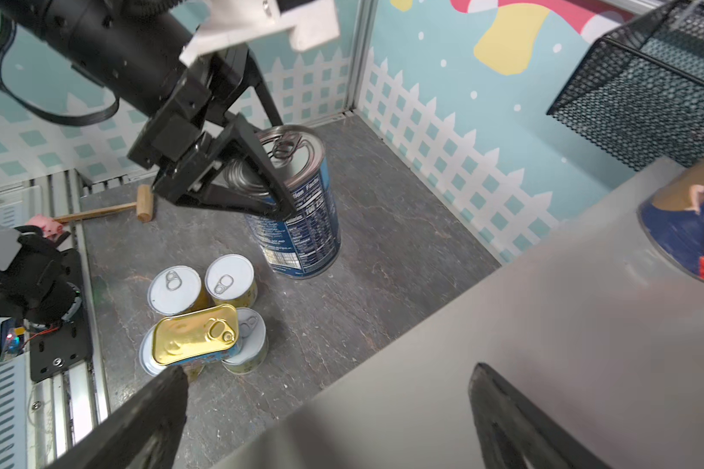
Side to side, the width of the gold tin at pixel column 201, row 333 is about 5.2 cm.
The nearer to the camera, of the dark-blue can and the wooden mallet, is the dark-blue can.
